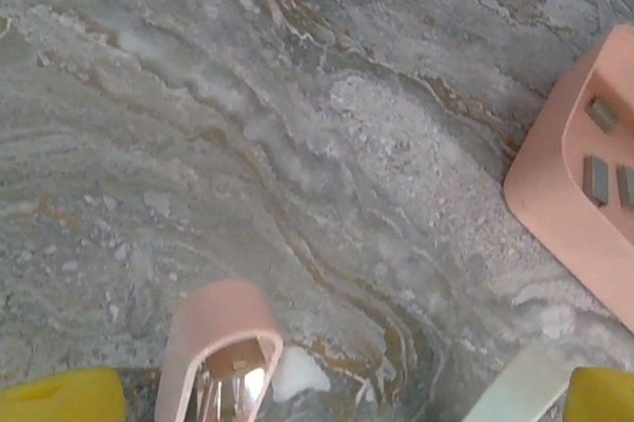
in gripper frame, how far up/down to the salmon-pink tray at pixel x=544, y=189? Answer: Down: 34 millimetres.
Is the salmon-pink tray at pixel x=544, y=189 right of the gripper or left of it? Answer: Right.
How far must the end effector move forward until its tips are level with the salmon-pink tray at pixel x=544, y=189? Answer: 152 millimetres.
